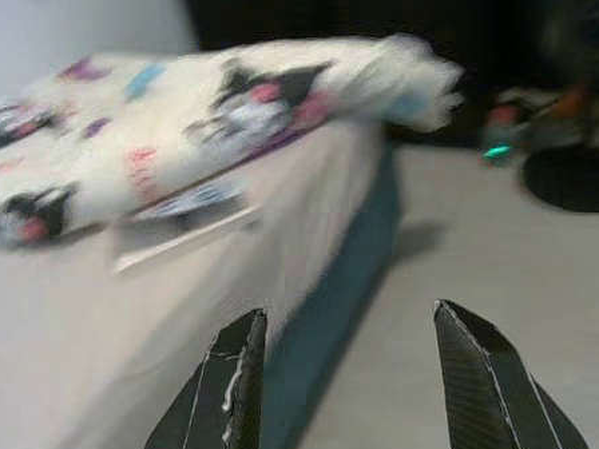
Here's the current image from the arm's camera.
- viewer distance to the point at <219, 348>: 9.4 centimetres
- viewer distance to the point at <213, 71>: 97.6 centimetres
- viewer distance to the point at <155, 390>: 59.9 centimetres
- viewer distance to the point at <241, 261>: 72.7 centimetres
